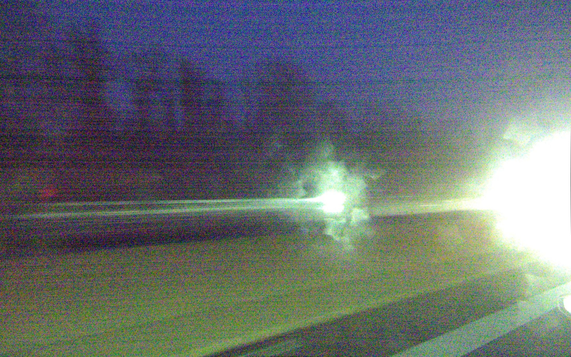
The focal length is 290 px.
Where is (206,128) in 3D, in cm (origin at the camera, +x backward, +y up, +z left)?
(-4057, 689, 1129)

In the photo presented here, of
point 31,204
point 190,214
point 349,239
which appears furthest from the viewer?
point 31,204

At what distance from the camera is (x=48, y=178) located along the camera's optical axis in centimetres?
3075

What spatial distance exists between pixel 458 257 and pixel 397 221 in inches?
42.5

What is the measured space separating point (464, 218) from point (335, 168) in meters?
56.3

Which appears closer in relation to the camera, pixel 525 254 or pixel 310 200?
pixel 525 254

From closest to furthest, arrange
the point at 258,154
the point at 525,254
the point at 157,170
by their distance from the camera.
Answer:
1. the point at 525,254
2. the point at 157,170
3. the point at 258,154

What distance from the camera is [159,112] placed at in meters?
41.1

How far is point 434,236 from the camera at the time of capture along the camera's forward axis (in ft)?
15.0

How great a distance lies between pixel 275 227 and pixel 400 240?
1.80 m

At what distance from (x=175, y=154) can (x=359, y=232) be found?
122 ft

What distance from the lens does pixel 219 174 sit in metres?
41.4

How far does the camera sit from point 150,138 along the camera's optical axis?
4092 centimetres

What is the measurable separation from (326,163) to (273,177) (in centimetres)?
996

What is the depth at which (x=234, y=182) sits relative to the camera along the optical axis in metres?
42.7

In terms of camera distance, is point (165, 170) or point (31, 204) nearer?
point (31, 204)

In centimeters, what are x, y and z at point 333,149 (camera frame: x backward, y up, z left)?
(-6063, 620, -953)

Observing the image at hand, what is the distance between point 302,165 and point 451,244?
53032 millimetres

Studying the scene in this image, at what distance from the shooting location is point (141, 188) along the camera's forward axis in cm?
3469

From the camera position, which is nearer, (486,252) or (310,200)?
(486,252)

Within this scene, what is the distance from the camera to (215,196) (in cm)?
3821

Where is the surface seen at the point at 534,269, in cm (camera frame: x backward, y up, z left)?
(-508, -148, -428)

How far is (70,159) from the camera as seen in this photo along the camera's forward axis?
3785cm
